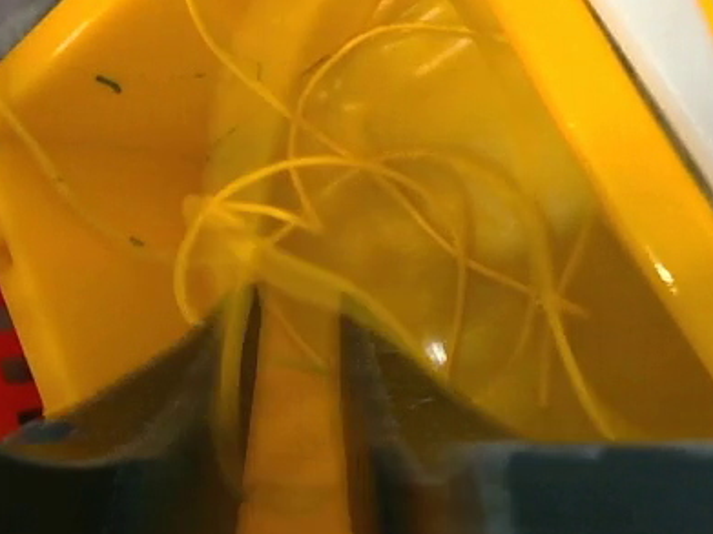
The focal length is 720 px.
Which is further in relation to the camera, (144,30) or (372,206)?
(372,206)

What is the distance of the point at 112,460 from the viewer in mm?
71

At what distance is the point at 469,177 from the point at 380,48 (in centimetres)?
4.1

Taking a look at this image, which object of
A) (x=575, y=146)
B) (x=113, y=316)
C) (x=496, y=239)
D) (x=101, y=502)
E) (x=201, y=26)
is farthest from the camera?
(x=496, y=239)

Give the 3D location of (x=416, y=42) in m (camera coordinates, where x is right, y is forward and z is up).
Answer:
(0.015, 0.175, 0.056)

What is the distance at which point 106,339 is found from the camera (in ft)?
0.475

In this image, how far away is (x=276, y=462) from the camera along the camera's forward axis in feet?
0.550

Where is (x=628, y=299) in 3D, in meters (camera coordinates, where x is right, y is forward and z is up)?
(0.059, 0.158, -0.007)

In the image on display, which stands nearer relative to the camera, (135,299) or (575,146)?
(575,146)

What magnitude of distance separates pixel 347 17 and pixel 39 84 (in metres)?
0.072

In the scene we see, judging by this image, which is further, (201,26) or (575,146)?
(201,26)

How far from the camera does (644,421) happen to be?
159mm

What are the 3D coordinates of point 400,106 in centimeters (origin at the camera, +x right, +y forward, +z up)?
(1.1, 17.9, 4.1)

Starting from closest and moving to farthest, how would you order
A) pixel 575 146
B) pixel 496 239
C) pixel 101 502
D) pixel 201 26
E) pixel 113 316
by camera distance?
pixel 101 502 → pixel 575 146 → pixel 201 26 → pixel 113 316 → pixel 496 239

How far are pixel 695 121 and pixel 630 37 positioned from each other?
0.49 inches

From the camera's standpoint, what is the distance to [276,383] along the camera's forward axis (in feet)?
0.592

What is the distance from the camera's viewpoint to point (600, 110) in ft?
0.280

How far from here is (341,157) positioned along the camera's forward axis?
0.600 ft

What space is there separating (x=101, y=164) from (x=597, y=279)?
11.6cm

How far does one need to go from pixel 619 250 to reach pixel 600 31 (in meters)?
0.082

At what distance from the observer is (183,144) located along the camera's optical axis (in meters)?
0.184

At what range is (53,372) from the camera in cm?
13.5
